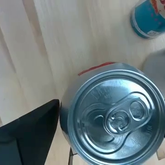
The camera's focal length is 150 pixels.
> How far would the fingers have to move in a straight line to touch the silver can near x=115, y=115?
approx 2.9 cm
